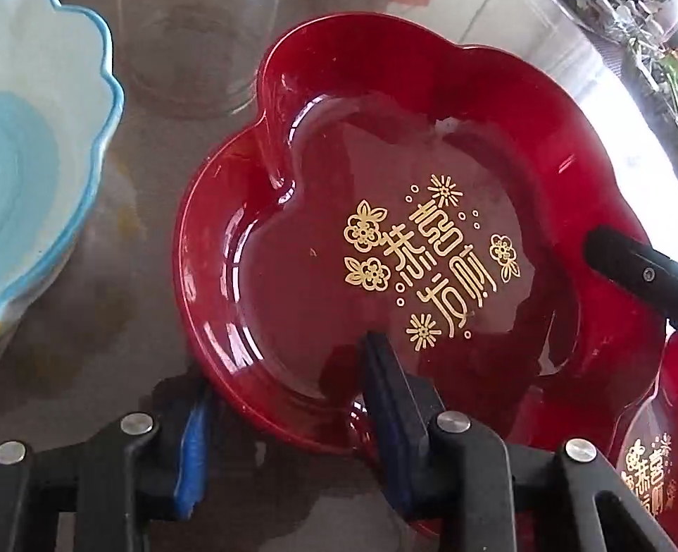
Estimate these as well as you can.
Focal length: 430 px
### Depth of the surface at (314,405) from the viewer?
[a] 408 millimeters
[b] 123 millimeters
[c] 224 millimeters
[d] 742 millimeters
b

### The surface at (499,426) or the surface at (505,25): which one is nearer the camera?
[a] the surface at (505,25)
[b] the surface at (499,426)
b

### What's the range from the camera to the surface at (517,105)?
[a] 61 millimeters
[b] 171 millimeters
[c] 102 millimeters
b

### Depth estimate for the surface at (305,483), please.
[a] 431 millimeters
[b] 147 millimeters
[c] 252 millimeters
b

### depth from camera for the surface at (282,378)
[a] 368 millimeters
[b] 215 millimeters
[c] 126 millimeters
c

